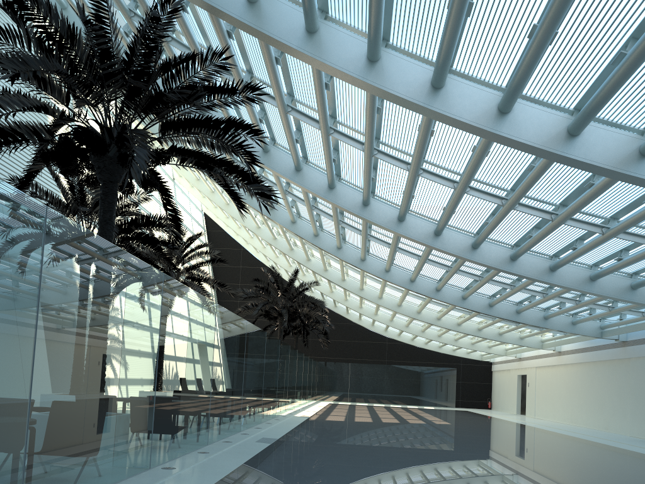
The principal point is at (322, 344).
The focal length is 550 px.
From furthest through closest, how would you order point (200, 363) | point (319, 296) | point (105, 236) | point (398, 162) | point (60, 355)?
1. point (319, 296)
2. point (398, 162)
3. point (200, 363)
4. point (105, 236)
5. point (60, 355)

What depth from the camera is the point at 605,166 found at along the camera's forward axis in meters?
7.20

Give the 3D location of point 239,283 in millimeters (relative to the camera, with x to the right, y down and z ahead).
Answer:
(-5885, -4285, 39015)

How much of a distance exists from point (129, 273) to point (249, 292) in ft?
65.0

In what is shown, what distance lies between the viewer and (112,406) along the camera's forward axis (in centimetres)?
610

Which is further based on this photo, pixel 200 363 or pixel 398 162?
pixel 398 162

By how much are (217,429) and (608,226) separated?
8351 mm

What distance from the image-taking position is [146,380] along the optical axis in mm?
7043

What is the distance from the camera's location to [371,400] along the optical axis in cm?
3654

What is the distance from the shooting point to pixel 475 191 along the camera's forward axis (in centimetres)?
1047

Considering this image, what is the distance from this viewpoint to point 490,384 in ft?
123

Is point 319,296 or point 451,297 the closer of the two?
point 451,297

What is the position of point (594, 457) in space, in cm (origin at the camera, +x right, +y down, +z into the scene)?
(590, 245, 1190)

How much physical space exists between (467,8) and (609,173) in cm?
298

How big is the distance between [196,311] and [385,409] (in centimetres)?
2256

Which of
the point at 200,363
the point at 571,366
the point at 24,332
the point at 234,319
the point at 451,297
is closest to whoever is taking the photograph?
the point at 24,332

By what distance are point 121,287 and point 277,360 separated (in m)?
12.3

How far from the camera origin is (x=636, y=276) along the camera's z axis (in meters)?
13.1

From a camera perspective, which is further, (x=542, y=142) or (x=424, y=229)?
(x=424, y=229)

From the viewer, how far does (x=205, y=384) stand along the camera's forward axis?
981 cm

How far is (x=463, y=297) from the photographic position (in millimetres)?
19138

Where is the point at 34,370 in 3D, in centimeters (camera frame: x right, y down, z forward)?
(-241, 22, 459)

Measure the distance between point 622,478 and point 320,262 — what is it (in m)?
18.6
